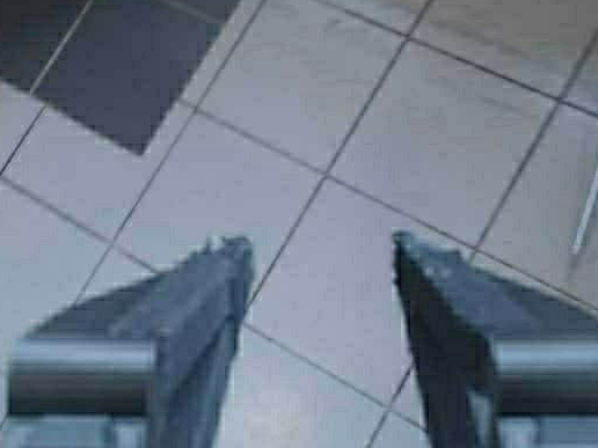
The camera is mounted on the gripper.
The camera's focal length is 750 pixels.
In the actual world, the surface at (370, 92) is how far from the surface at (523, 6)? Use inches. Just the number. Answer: 12.4
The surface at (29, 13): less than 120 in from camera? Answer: Yes
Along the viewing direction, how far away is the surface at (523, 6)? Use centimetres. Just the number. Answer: 130.9
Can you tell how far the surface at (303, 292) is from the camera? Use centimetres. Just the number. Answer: 128.4
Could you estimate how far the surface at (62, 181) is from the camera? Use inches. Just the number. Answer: 56.8
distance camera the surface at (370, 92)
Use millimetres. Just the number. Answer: 1338
